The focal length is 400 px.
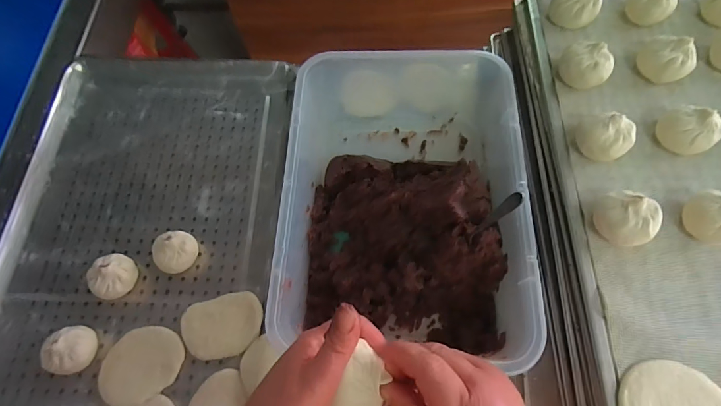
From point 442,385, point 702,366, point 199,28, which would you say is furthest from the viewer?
point 199,28

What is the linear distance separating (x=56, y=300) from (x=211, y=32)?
1841 mm

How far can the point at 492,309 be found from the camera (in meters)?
0.490

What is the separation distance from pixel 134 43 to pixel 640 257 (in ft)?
4.306

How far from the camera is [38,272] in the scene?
1.774 ft

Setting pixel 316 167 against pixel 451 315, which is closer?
pixel 451 315

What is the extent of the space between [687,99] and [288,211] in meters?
0.505

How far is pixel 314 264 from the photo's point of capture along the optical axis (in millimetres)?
525

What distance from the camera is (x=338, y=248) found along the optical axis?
0.545 meters

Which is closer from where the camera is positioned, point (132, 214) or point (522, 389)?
point (522, 389)

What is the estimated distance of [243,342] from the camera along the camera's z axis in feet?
1.635

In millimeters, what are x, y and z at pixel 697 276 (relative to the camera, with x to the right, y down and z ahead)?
(337, 73, 396)

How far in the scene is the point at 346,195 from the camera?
54.8 cm

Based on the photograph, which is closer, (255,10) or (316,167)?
(316,167)

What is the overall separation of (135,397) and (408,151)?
0.482 m

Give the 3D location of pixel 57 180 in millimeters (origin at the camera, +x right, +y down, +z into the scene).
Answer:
(-456, -33, 598)

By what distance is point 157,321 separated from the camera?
522 millimetres

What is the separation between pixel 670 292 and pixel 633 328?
0.190 feet

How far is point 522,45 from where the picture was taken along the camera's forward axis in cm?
54.0

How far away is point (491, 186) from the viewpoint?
52.9cm

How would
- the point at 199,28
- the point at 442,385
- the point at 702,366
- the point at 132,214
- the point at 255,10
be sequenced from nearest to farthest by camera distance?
the point at 442,385 < the point at 702,366 < the point at 132,214 < the point at 255,10 < the point at 199,28

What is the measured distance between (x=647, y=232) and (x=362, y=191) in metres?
0.318

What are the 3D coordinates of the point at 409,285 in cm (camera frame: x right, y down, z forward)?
(6.1, 10.1, 48.9)
